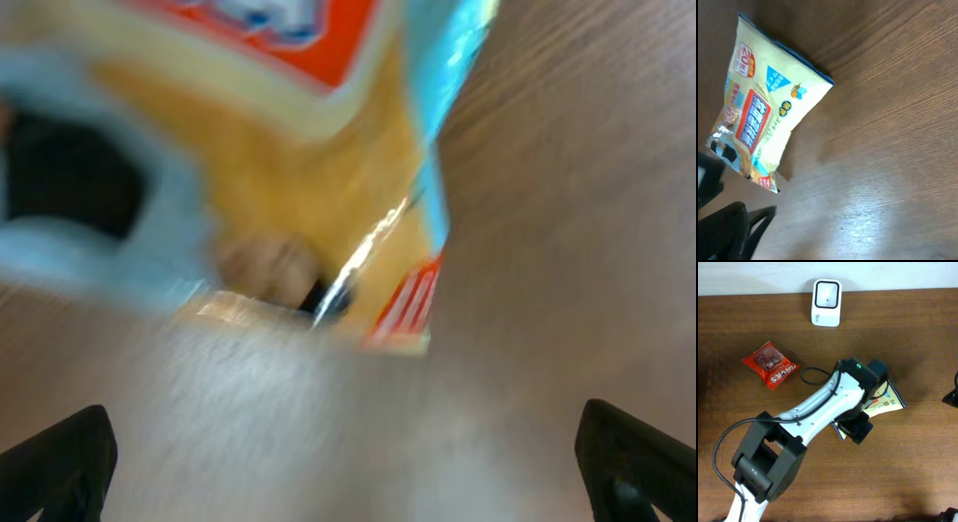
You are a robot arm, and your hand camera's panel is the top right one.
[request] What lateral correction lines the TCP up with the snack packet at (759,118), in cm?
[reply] 13.1 cm left
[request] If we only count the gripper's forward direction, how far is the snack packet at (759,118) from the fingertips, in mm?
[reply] 205 mm
